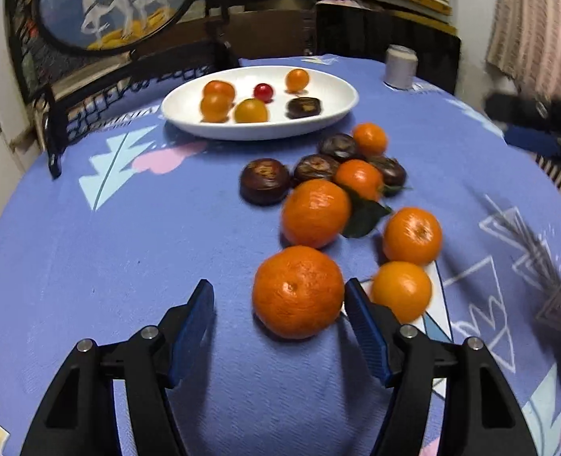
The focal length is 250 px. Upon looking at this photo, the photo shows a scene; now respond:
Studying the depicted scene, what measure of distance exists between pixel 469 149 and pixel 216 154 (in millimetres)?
333

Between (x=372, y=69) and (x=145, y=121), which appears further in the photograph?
(x=372, y=69)

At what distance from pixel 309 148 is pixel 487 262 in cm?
20.0

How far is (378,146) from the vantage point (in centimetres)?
21.2

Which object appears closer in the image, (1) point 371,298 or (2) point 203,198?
(1) point 371,298

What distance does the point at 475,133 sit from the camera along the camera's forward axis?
286 mm

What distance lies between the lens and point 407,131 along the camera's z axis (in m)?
0.27

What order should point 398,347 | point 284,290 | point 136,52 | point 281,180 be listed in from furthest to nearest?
point 136,52
point 281,180
point 284,290
point 398,347

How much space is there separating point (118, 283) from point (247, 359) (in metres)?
0.10

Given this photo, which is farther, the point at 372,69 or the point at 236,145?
the point at 372,69

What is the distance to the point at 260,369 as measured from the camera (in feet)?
0.37

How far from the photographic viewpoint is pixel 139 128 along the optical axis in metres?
0.29

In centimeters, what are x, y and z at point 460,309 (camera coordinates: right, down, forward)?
(12.1, 5.6, 12.5)

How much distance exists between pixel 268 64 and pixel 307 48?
685 mm

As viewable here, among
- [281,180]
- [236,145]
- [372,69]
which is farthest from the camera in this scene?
[372,69]

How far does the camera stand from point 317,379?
10.8 centimetres

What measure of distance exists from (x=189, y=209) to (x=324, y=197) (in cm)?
10.8

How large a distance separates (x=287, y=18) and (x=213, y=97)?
99.3 cm

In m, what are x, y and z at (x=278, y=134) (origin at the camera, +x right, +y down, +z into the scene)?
(-0.002, -0.087, 0.217)

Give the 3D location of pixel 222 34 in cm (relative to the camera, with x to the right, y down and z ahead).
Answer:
(-11.3, -37.6, 36.0)

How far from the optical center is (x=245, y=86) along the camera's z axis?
349 millimetres

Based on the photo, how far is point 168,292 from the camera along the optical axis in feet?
0.46

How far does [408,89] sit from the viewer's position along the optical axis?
15.77 inches
